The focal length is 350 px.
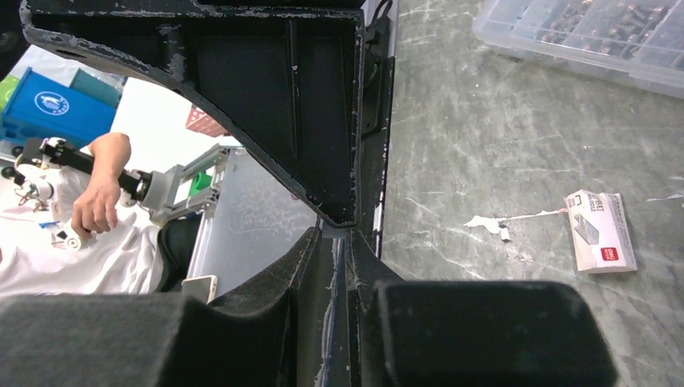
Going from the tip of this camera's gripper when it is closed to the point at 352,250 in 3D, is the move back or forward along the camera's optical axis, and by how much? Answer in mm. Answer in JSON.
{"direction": "back", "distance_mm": 37}

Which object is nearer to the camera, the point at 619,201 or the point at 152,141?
the point at 619,201

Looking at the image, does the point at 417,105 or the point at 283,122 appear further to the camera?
the point at 417,105

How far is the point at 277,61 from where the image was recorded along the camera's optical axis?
12.3cm

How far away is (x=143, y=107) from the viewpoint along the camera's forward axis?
1582 millimetres

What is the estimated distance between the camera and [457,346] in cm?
3.0

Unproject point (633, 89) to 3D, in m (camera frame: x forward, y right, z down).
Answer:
(0.260, 0.214, -0.077)

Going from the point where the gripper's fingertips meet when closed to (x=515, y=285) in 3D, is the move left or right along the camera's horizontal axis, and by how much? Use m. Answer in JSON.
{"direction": "right", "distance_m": 0.022}

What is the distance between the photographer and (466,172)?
1.125 feet

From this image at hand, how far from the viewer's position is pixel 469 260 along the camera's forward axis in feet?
1.020

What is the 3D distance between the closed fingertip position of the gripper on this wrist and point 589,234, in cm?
18.5

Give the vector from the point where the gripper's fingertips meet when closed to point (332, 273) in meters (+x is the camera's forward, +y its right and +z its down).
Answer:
(0.280, -0.013, 0.082)

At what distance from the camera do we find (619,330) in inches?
8.72

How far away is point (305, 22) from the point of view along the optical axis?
0.114 m

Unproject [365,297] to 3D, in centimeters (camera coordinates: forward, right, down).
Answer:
(7.3, 0.4, 2.2)

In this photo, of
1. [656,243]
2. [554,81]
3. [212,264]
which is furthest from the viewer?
[212,264]

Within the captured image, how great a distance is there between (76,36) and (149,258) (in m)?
1.099

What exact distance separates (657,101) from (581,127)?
4.7 centimetres

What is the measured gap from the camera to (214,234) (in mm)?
753

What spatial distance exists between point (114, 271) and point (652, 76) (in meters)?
1.191

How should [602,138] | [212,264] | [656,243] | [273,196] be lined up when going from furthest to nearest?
[212,264] > [273,196] > [602,138] > [656,243]

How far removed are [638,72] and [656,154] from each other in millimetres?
58

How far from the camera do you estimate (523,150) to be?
0.308m

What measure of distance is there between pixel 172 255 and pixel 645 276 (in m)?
1.038

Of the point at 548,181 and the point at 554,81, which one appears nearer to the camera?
the point at 548,181

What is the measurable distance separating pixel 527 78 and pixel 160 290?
3.398 feet

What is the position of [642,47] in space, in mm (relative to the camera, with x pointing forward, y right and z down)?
(224, 190, -93)
